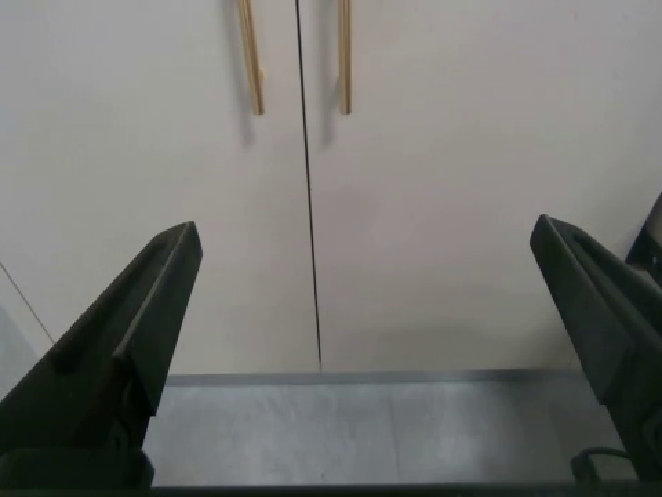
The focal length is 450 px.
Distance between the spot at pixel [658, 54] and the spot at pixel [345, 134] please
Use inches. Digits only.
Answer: 11.9
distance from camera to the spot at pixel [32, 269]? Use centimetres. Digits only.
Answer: 55.1
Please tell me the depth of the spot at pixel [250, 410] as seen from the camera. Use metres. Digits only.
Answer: 0.804
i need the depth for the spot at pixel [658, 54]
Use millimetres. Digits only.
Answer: 407
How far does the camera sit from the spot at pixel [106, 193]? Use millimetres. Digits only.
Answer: 486
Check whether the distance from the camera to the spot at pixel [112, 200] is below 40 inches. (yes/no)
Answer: yes
